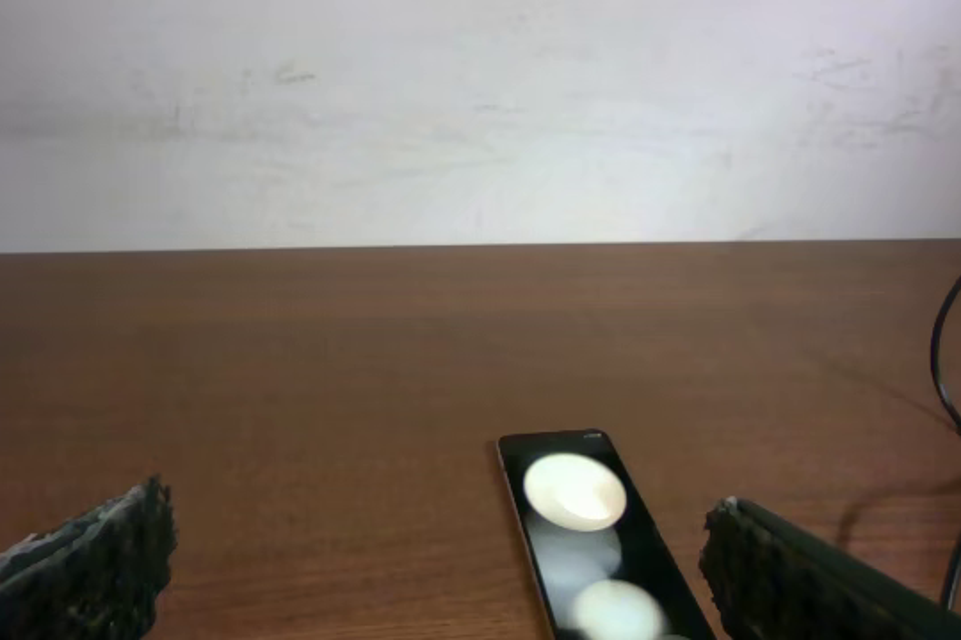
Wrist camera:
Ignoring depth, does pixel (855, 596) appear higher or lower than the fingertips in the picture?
lower
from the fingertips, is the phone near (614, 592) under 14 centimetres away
no
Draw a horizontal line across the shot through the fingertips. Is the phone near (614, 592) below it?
yes
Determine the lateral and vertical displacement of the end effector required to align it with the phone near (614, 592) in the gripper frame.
right: 7.8 centimetres; down: 16.3 centimetres
